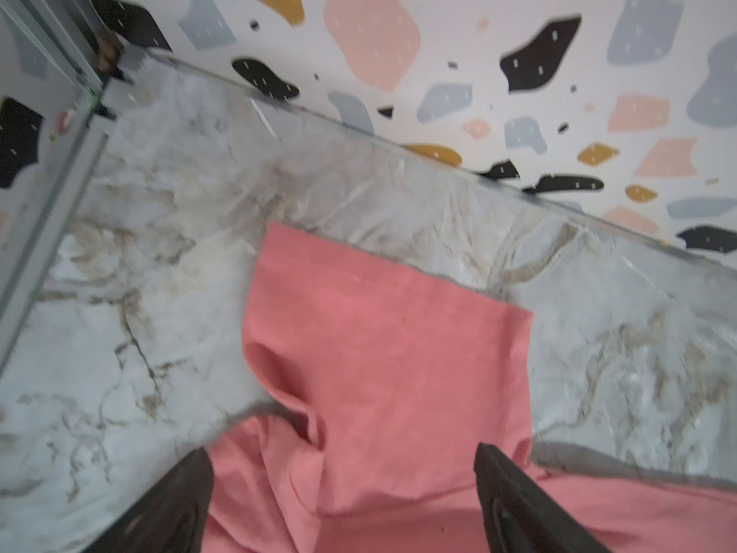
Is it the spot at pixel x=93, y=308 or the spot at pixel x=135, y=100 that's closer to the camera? the spot at pixel x=93, y=308
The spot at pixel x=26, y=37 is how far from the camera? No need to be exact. 7 in
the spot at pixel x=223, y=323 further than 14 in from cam no
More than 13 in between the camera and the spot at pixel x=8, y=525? no
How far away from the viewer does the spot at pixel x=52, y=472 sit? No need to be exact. 6 in
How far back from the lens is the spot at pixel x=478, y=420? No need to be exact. 9 in
